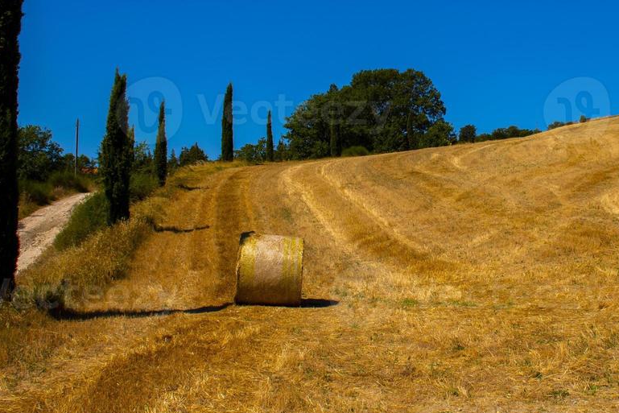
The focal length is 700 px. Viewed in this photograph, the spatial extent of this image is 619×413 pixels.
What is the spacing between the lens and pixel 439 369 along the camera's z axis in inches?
371

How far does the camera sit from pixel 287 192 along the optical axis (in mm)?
35780

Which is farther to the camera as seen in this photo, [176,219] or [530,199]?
[176,219]

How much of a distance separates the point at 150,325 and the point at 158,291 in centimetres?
400

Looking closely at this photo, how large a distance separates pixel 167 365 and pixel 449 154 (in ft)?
124

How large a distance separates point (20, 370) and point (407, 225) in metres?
15.5

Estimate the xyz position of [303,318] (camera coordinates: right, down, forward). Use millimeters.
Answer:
(-54, 2017, 13286)

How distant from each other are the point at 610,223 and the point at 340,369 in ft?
42.5

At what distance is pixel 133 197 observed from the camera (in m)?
36.3

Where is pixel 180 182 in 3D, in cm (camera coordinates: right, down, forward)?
(-747, -153, 4365)

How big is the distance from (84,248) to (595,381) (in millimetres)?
16011

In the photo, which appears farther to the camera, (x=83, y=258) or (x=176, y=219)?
(x=176, y=219)

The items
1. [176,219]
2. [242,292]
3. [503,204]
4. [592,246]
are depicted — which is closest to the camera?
[242,292]

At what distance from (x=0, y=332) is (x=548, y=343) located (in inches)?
315

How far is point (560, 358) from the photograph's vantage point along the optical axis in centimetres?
944

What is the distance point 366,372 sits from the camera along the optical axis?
9.55 m

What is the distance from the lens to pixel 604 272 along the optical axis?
15068 millimetres

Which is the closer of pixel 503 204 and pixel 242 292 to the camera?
pixel 242 292

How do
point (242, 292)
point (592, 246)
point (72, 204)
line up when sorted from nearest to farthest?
point (242, 292) < point (592, 246) < point (72, 204)

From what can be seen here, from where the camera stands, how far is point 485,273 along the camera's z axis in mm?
16264

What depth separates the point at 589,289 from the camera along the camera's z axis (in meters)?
13.9

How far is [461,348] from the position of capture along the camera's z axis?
10.4 m

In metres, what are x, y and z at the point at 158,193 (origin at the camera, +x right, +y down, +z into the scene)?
(-7.57, -0.75, 37.80)
